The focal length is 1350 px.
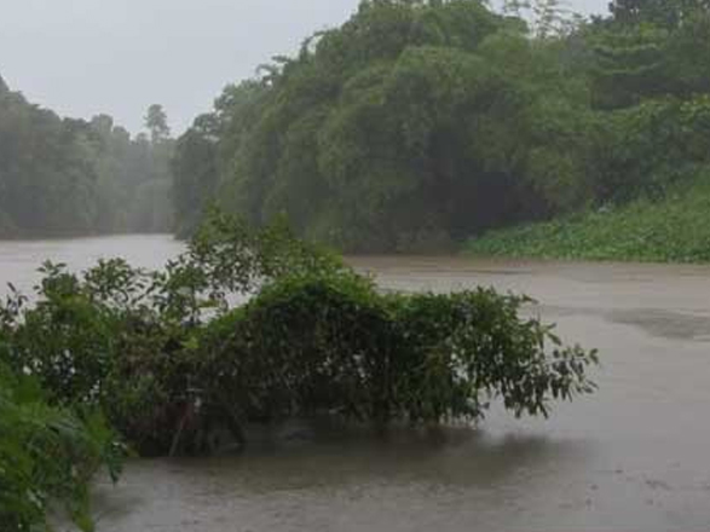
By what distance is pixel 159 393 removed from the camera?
718 centimetres

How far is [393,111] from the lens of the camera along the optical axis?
109 feet

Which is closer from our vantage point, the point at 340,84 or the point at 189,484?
the point at 189,484

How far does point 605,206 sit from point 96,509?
93.9ft

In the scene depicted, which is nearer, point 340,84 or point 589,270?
point 589,270

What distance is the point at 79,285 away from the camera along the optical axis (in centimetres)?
833

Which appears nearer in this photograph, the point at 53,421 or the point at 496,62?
the point at 53,421

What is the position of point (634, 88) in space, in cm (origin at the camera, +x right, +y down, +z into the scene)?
(775, -492, 3713)

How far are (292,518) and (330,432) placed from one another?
211 cm

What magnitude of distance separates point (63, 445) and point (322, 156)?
1178 inches

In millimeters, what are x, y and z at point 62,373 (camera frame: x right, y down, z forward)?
(-1603, 586, 7425)

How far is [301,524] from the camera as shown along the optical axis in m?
5.70

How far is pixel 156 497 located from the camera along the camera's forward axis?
20.7ft

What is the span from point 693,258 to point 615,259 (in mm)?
1966

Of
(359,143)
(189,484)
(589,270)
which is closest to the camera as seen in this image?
(189,484)

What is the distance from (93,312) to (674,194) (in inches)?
1049

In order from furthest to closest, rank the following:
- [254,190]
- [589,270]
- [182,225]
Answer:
[182,225], [254,190], [589,270]

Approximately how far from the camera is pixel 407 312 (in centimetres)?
754

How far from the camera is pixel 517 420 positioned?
8.08 m

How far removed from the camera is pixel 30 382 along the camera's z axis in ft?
17.3

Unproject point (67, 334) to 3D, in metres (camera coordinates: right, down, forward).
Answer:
(-1.58, 0.37, 7.43)

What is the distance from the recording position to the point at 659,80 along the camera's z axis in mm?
36336

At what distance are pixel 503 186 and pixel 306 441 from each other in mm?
29916
